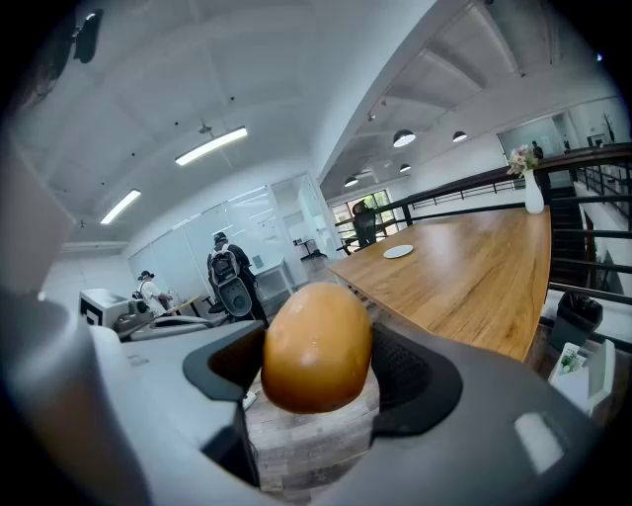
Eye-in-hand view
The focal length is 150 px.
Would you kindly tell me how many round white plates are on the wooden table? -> There is one round white plate on the wooden table.
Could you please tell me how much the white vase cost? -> I'm sorry, but I can't tell the vase's price from this photo.
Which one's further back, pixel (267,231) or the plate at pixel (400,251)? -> pixel (267,231)
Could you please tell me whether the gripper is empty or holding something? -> Holding something
